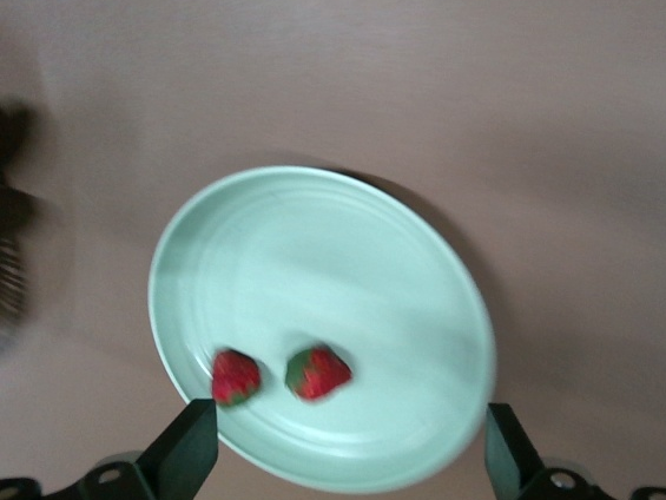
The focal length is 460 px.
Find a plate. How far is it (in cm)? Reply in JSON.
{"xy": [320, 264], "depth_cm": 25.2}
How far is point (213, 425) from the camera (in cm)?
14.9
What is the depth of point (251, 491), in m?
0.34
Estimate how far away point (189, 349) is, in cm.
28.2
